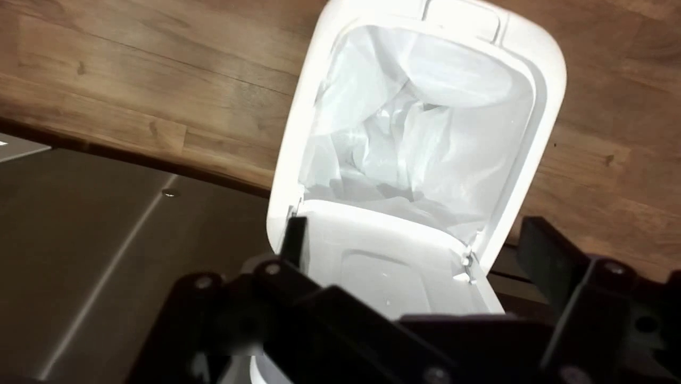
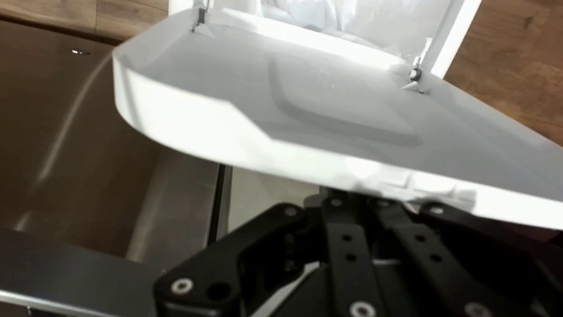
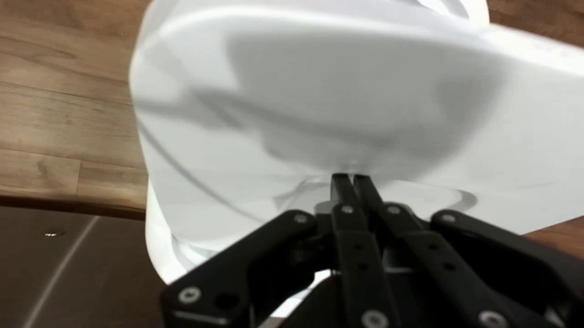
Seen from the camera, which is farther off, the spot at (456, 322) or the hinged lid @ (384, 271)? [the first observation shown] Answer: the hinged lid @ (384, 271)
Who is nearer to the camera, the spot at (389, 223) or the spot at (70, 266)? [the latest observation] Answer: the spot at (389, 223)
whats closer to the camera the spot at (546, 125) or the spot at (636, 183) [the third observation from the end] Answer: the spot at (546, 125)
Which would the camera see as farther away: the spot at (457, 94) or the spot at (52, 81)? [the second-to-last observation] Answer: the spot at (52, 81)
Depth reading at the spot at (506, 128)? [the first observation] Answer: 52.5 cm
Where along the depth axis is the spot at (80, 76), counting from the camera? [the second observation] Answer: 56.7 cm
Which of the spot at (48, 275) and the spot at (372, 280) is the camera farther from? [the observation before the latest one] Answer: the spot at (48, 275)
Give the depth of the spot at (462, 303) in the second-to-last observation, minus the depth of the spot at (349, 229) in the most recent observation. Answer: -4.2 cm
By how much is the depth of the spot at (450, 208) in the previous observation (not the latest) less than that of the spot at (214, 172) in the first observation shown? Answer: 95.9 cm
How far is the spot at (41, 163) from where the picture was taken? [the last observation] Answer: 82.0 cm
